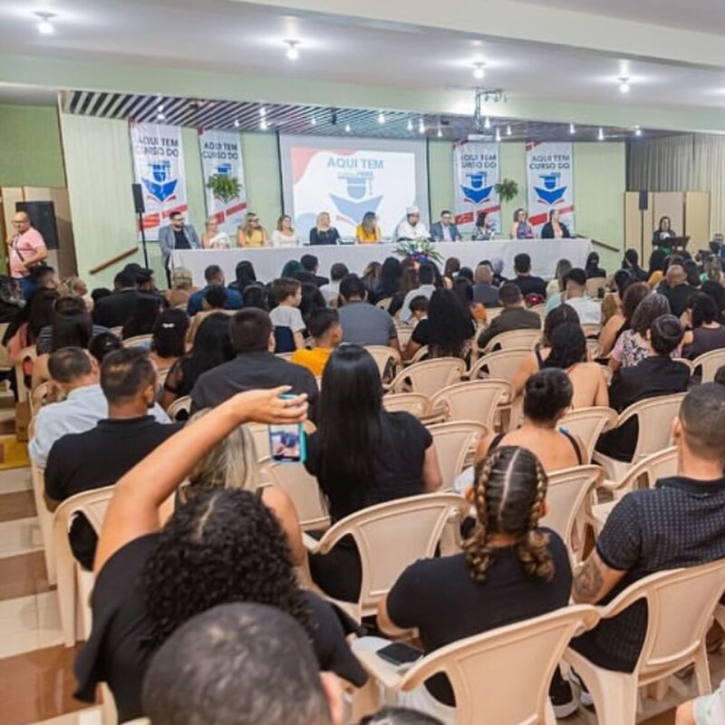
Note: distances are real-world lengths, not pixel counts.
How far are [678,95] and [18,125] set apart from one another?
10.2 meters

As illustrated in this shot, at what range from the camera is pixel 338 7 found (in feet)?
18.6

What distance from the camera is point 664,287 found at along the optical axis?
21.6ft

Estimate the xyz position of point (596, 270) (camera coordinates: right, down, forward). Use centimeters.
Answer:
(342, -134, 1073)

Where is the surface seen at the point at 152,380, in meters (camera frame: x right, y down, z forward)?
(-0.78, 0.07, 2.73)

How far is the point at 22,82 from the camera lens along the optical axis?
782 centimetres

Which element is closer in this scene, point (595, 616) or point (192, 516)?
point (192, 516)

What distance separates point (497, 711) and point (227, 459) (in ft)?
2.86

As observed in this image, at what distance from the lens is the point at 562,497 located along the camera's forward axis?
2654 mm

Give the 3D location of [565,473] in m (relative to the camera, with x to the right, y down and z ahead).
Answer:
(0.71, 0.39, 2.58)

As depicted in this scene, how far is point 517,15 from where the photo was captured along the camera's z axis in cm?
651

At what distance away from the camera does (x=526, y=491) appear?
70.1 inches

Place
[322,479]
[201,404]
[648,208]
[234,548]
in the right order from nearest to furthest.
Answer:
[234,548]
[322,479]
[201,404]
[648,208]

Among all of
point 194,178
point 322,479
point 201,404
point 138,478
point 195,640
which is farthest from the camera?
point 194,178

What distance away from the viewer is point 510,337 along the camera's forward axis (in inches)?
222

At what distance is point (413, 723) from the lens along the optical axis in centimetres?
88

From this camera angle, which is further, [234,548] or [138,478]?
[138,478]

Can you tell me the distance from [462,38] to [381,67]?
230 cm

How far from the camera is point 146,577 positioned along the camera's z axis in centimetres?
123

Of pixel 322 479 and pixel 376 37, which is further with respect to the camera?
pixel 376 37

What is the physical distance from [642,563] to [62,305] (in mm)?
4081

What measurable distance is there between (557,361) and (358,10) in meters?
3.52

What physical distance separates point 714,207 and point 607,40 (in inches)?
433
